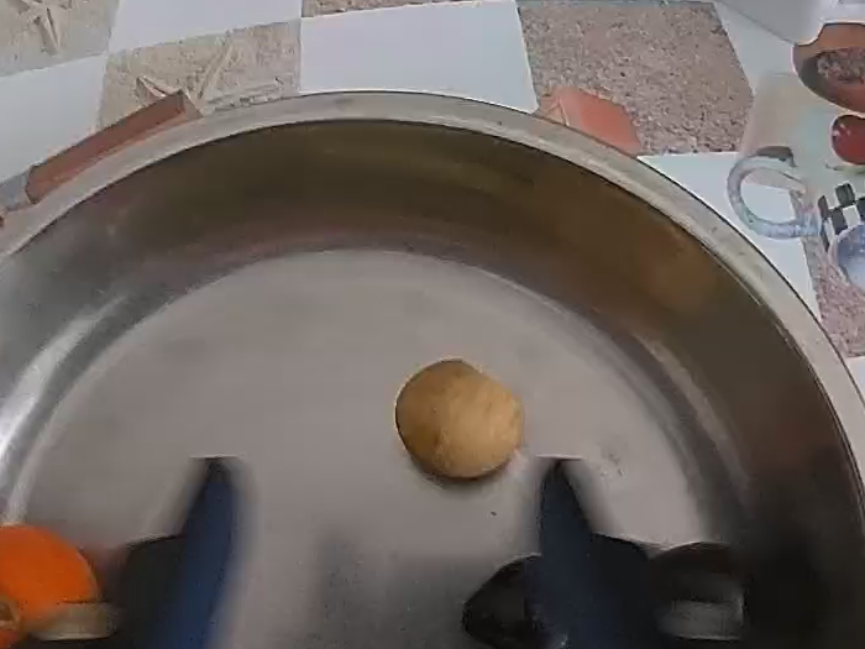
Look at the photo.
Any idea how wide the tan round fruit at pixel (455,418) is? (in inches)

Measured across, the tan round fruit at pixel (455,418) comes to 1.0in.

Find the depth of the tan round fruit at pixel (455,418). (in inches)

The camera is separated from the tan round fruit at pixel (455,418) by 6.0in.

